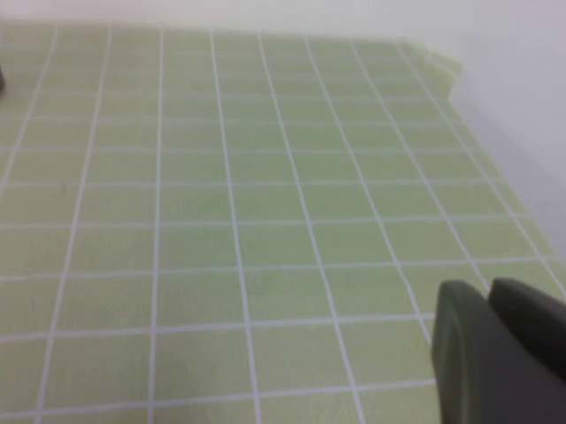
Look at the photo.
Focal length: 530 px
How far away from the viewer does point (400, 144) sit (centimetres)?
Looks like 43 cm.
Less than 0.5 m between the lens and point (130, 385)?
yes
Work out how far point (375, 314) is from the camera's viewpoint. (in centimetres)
The depth is 29 cm.
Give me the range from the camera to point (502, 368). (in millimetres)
It's about 79 mm away.
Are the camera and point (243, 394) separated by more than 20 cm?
yes
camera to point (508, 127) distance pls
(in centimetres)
Around 57 cm.
